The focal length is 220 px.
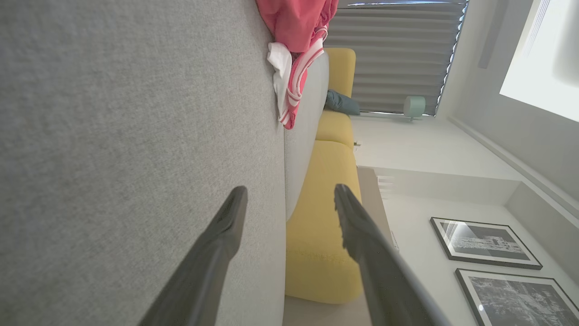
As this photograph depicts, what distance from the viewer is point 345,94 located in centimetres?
273.5

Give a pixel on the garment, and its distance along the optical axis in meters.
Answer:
(296, 32), 0.258 meters

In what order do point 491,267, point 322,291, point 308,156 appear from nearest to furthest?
1. point 322,291
2. point 308,156
3. point 491,267

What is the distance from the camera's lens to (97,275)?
4.01 inches

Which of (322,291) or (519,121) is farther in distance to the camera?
(519,121)

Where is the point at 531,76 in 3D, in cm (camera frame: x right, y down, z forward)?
(242.4, -96.7, 206.3)

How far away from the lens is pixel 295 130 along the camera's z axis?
693 millimetres

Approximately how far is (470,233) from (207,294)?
2.197 meters

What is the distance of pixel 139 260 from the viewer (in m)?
0.122

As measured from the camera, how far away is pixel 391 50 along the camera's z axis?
3.276 meters

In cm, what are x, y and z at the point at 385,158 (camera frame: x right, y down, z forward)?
(96.7, -14.1, 221.7)

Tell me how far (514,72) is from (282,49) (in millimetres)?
3313

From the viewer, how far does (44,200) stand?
0.259 feet

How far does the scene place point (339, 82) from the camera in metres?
2.697

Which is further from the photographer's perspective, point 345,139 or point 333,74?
point 333,74

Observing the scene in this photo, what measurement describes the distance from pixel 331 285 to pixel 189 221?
850 millimetres

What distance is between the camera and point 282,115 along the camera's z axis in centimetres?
34.1

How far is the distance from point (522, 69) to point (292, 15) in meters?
3.253
